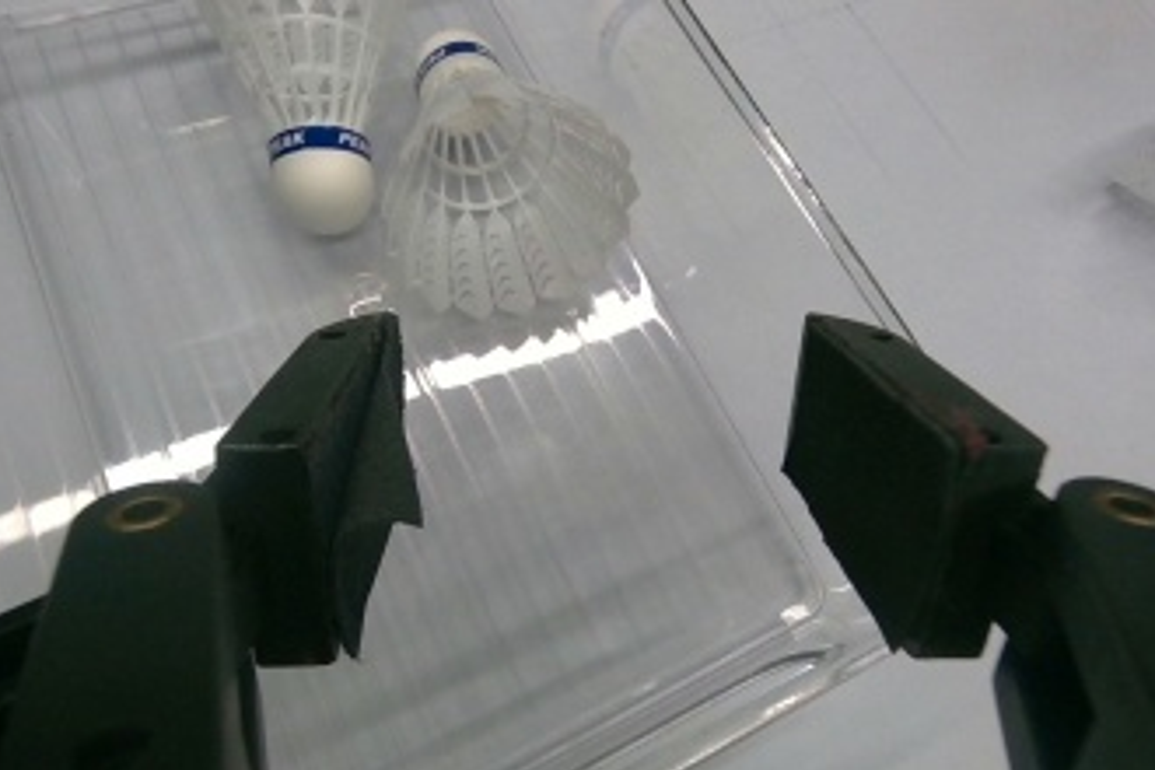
**Estimate how far from the lens the tray is.**
~18.8 cm.

**How wide is the white plastic shuttlecock at x=512, y=194 from the gripper's point of view?**
~6.1 cm.

**Tell me how far into the scene the white plastic shuttlecock at x=512, y=194 sits, measured from the camera.**
~21.4 cm.

